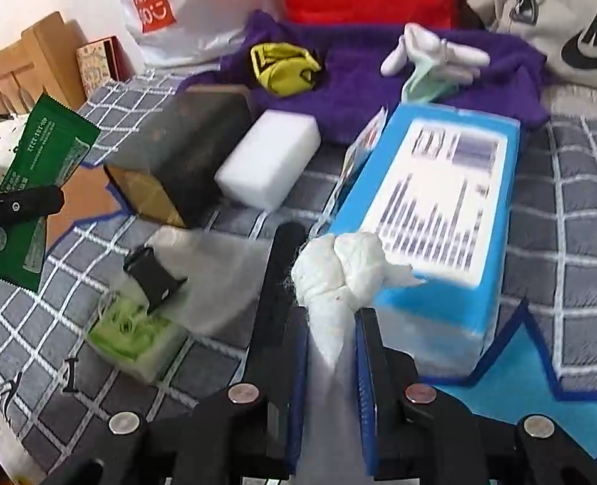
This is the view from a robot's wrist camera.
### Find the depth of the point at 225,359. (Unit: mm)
222 millimeters or so.

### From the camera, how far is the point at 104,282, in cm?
28.1 centimeters or so.

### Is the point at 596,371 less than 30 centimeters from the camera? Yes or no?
Yes

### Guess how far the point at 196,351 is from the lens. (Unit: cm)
Around 22.9 centimeters.

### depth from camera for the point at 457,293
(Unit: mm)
I'd say 157 millimeters.

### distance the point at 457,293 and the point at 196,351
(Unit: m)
Just about 0.157 meters.

